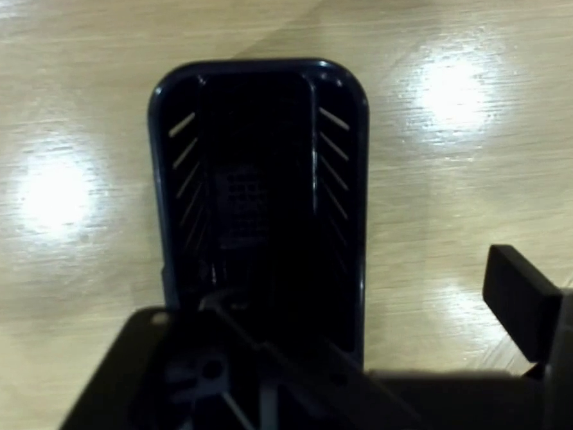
Question: Which is the more faraway one, the spot at pixel column 418, row 413 or the spot at pixel column 135, row 308?
A: the spot at pixel column 418, row 413
B: the spot at pixel column 135, row 308
Answer: B

Question: the depth at the spot at pixel column 182, row 19?
A: 68 mm
B: 124 mm
C: 225 mm
Answer: C

Question: Give the 3D distance separating the spot at pixel column 306, row 8 and the spot at pixel column 182, row 19.
A: 27 mm
B: 59 mm
Answer: B

Question: Is the spot at pixel column 4, row 279 nearer to the point the photo was taken from than the spot at pixel column 306, row 8?
A: No
B: Yes
Answer: A

Question: Which one is more in the foreground, the spot at pixel column 570, row 386 or the spot at pixel column 50, row 148?
A: the spot at pixel column 570, row 386
B: the spot at pixel column 50, row 148
Answer: A

Question: Please estimate how far the spot at pixel column 4, row 279 lies from the spot at pixel column 50, row 148.
A: 40 mm
B: 10 mm
C: 20 mm
D: 82 mm
Answer: D

